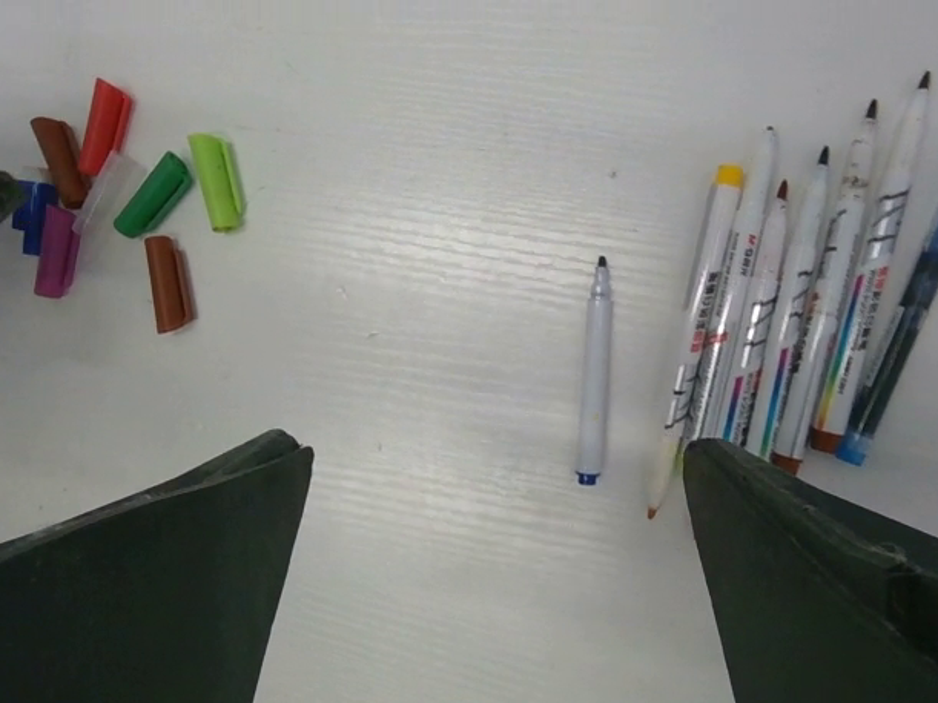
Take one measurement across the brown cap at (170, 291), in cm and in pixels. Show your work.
True size ≈ 4.1 cm
Edge pixels: (163, 236), (176, 329)
Size in pixels = √((176 − 163)² + (329 − 236)²) = 94 px
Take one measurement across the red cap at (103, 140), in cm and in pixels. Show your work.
True size ≈ 3.9 cm
Edge pixels: (96, 175), (115, 88)
Size in pixels = √((115 − 96)² + (175 − 88)²) = 89 px
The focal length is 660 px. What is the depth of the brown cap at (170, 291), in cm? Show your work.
Depth = focal length × true size ÷ size in pixels = 660 × 4.1 ÷ 94 = 28.8 cm
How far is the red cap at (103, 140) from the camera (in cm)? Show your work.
Depth = focal length × true size ÷ size in pixels = 660 × 3.9 ÷ 89 = 28.9 cm
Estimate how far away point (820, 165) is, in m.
0.232
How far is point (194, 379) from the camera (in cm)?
29.4
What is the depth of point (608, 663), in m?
0.263
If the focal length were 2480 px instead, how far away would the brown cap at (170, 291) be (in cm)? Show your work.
Depth = focal length × true size ÷ size in pixels = 2480 × 4.1 ÷ 94 = 108.2 cm
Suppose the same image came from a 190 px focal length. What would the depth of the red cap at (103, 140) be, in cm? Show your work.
Depth = focal length × true size ÷ size in pixels = 190 × 3.9 ÷ 89 = 8.3 cm
